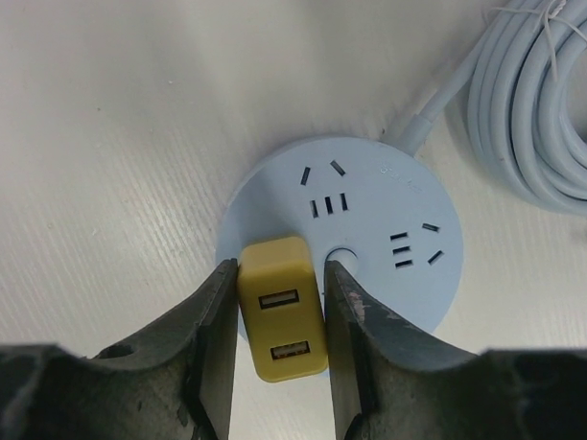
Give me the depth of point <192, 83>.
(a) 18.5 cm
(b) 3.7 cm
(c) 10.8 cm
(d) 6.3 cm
(a) 18.5 cm
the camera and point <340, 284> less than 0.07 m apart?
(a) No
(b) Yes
(a) No
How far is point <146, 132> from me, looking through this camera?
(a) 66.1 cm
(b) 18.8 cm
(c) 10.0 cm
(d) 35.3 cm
(b) 18.8 cm
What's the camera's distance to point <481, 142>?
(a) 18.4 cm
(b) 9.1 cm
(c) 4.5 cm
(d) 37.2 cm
(a) 18.4 cm
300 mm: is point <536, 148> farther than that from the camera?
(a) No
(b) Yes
(a) No
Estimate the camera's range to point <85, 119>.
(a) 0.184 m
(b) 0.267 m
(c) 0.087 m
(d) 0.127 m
(a) 0.184 m
